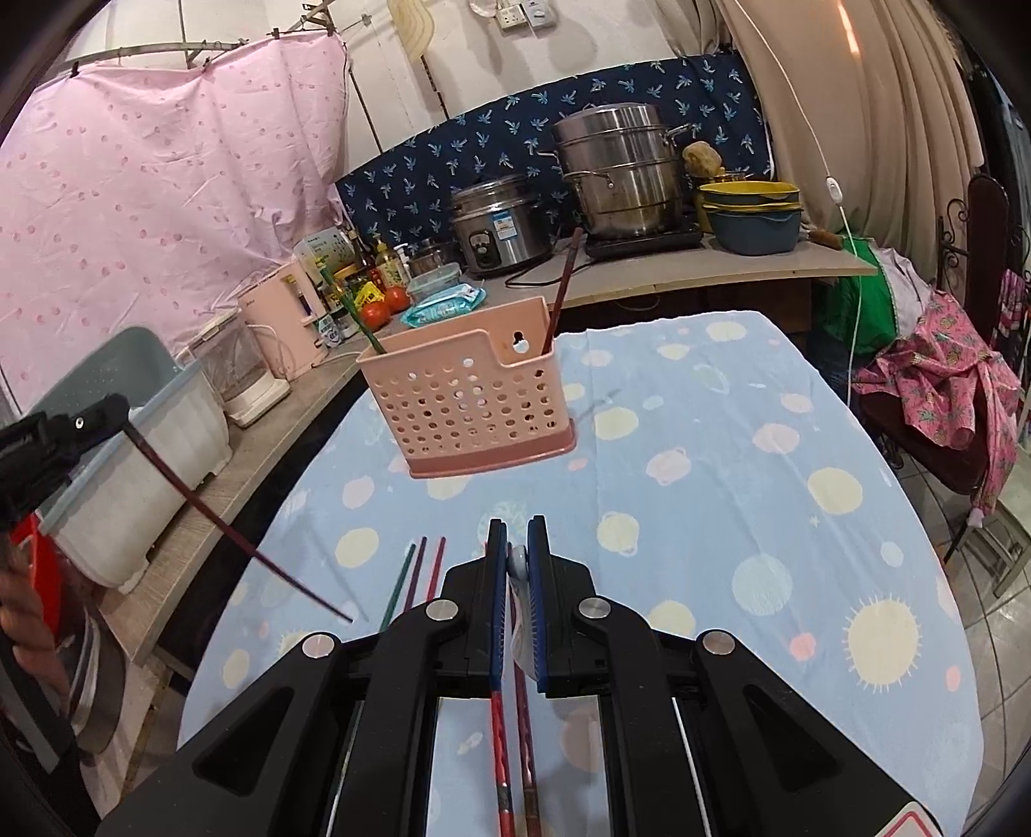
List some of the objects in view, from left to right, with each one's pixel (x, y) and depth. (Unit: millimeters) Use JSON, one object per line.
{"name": "red tomato", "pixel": [374, 315], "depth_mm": 959}
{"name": "red tomato", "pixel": [397, 299], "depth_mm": 1029}
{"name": "pink plastic basket", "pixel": [475, 392], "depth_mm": 366}
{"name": "silver rice cooker", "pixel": [499, 226], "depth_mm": 919}
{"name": "stainless steel steamer pot", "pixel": [622, 164], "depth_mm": 699}
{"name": "blue plastic basin", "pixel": [745, 234], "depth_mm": 639}

